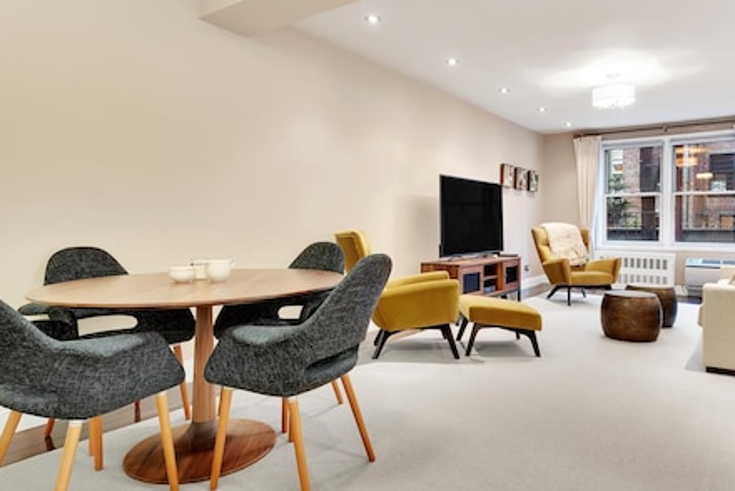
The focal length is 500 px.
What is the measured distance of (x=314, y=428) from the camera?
2.54 m

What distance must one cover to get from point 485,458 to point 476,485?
0.75 ft

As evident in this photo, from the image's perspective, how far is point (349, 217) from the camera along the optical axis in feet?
14.9

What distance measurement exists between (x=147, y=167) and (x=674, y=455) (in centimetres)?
319

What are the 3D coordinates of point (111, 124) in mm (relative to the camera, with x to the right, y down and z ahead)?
(-1439, -697, 2996)

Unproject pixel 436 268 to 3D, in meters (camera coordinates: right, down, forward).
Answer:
(0.75, 0.23, 5.18)

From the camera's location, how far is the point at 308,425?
8.48ft

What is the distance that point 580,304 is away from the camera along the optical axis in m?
5.81

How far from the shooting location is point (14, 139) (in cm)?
267

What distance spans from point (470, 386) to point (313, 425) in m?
1.03

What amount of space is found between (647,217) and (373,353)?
578 cm

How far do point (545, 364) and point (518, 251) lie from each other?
13.7 ft

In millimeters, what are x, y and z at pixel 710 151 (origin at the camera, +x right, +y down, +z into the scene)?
(5169, -1416, 6871)

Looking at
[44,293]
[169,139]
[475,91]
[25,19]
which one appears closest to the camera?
[44,293]

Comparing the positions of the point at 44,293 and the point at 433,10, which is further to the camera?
the point at 433,10

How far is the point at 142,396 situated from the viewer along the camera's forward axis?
1.83 metres

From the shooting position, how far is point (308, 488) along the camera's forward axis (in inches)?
71.2

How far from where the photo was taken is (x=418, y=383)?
3.17m

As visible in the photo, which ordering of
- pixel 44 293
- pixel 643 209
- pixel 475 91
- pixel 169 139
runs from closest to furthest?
pixel 44 293 < pixel 169 139 < pixel 475 91 < pixel 643 209

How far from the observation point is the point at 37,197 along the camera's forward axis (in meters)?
2.76

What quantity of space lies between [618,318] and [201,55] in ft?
12.4

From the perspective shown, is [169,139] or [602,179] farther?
[602,179]

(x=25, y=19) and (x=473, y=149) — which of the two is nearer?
(x=25, y=19)
